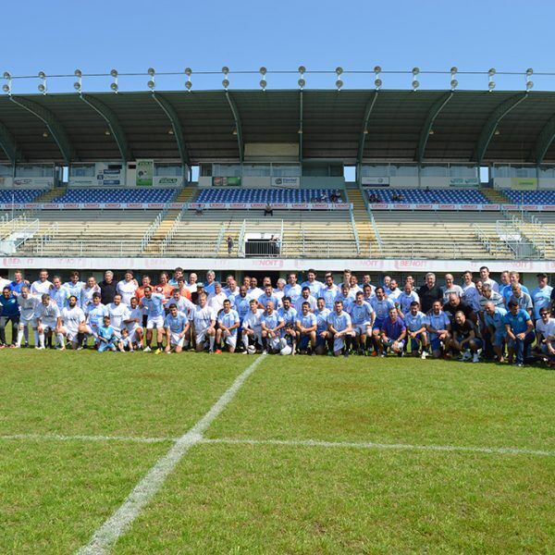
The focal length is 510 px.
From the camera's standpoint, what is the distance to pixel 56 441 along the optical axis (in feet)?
15.2

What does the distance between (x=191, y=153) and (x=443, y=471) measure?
35.0m

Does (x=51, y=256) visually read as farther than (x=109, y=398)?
Yes

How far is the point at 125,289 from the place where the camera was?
41.8ft

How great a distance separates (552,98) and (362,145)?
11513 mm

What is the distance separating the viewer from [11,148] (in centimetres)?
3638

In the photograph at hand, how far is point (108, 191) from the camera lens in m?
36.3

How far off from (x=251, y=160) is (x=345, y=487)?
3385 centimetres

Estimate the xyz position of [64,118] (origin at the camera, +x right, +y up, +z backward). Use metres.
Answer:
(-14.07, 10.47, -33.88)

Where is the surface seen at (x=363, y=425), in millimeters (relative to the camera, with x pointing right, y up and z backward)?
(897, -1530, -5324)

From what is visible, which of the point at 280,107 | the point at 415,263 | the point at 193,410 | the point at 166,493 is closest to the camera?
the point at 166,493

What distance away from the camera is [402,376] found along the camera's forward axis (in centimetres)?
836

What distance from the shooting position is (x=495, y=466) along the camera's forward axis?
4125 millimetres

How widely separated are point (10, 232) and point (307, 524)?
3221cm

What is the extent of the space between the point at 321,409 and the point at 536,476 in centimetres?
255

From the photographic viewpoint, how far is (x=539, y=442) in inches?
187

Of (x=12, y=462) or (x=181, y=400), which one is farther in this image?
(x=181, y=400)

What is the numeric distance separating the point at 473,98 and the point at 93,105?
22965mm

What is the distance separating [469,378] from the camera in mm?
8203

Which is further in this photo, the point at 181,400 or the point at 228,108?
the point at 228,108

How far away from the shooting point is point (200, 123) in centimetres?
3359

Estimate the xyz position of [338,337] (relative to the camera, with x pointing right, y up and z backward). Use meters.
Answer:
(1.30, -1.28, -11.02)

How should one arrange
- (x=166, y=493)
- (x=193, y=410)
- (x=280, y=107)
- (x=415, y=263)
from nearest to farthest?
(x=166, y=493), (x=193, y=410), (x=415, y=263), (x=280, y=107)
